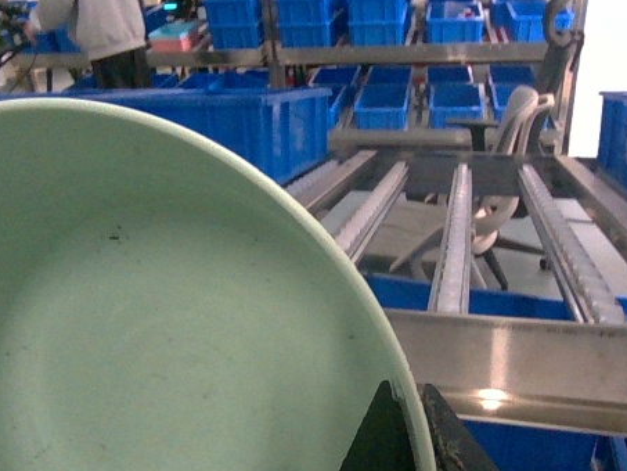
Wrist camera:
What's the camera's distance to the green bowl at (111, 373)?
13.0 centimeters.
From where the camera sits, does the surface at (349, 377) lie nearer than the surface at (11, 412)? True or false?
True.
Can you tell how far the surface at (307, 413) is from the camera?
10.5 centimeters.
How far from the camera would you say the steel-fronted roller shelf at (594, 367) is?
45.1 centimeters.
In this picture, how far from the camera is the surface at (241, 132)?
101.5 centimeters.
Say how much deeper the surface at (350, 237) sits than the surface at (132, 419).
66.3 centimeters.
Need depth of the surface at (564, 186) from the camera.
108.4 centimeters.
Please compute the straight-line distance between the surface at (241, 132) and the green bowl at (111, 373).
91.3 centimeters.
